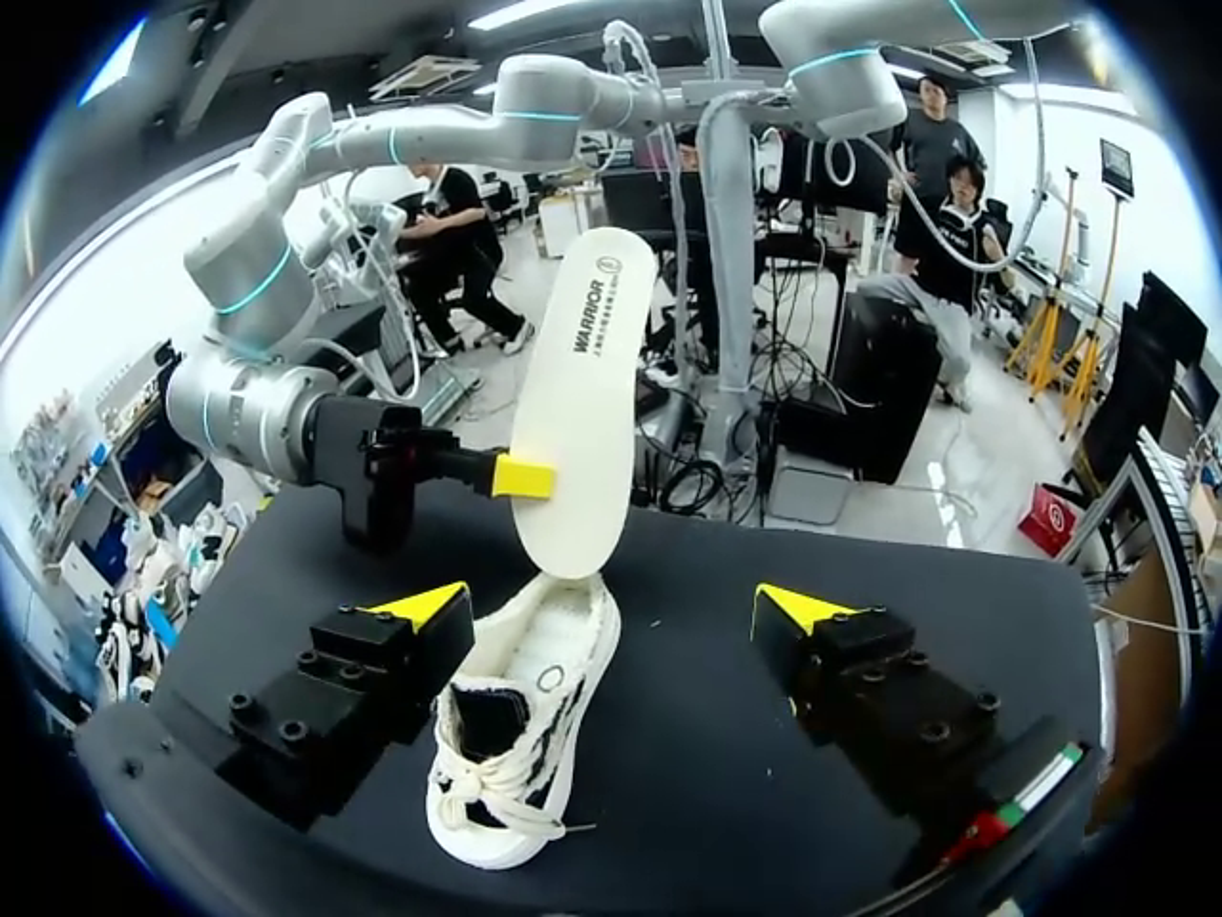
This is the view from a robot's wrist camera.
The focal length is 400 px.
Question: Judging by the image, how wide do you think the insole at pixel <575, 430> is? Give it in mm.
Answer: 76 mm.

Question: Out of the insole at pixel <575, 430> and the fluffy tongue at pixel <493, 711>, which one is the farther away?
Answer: The insole.

